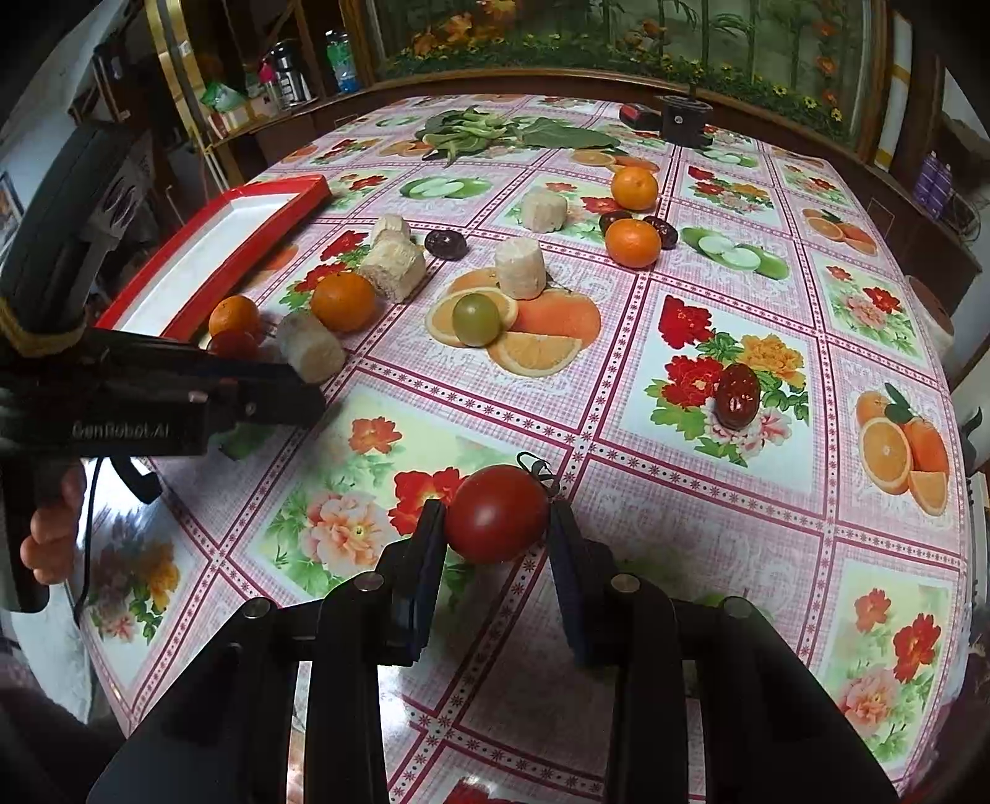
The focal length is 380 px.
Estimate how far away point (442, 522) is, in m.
0.109
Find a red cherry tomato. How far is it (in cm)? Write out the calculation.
Location: (499, 514)
Endpoints: (446, 514), (547, 514)
Size in pixels = 547 - 446 = 101 px
True size ≈ 3.0 cm
Distance = focal length · true size / size in pixels = 380 · 3.0 / 101 = 11.3 cm
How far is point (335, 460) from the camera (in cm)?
15.8
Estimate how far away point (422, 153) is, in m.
0.354
